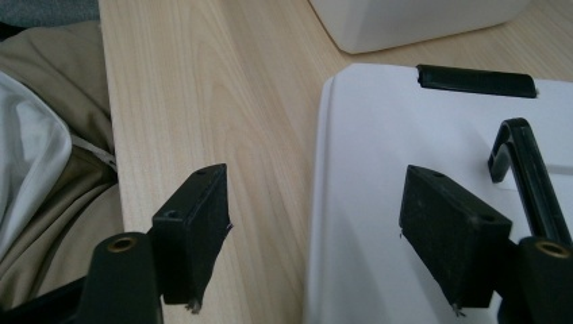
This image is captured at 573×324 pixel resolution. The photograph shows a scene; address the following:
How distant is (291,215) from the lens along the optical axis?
0.526 ft

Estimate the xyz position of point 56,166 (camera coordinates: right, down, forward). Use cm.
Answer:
(-19.9, 0.4, 25.2)

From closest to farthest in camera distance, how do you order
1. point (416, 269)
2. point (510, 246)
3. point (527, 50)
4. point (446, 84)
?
point (510, 246)
point (416, 269)
point (446, 84)
point (527, 50)

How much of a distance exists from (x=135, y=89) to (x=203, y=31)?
68 mm

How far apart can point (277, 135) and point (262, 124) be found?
1.2 cm

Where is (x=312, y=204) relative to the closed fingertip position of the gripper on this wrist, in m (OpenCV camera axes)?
(0.005, 0.015, 0.038)

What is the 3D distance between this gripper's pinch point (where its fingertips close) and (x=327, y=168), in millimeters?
35

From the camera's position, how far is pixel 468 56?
8.71 inches

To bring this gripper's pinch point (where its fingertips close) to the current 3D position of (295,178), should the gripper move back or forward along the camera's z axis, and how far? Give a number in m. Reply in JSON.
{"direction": "forward", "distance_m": 0.058}

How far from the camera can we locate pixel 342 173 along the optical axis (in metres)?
0.143

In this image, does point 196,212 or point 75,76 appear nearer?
point 196,212

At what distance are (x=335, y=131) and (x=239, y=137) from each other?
0.200ft

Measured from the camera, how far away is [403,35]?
0.206 meters

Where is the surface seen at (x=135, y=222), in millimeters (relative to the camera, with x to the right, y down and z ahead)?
(-79, 32, 154)

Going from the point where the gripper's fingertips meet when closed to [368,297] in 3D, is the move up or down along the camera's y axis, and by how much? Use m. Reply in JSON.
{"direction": "down", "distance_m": 0.048}

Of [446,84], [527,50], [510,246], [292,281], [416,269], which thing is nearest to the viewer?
[510,246]

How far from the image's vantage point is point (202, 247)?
0.076 m

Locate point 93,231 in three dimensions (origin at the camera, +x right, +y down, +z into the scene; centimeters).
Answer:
(-15.7, 5.7, 23.9)

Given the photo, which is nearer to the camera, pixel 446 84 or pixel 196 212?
pixel 196 212

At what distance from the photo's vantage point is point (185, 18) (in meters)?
0.226

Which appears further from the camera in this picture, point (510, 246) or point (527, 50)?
point (527, 50)

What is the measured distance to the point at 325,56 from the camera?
8.45 inches

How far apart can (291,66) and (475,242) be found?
0.171 m

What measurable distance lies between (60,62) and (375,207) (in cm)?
34.6

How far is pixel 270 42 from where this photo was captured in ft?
0.716

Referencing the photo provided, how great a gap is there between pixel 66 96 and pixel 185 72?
0.589 feet

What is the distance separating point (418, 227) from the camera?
0.294 ft
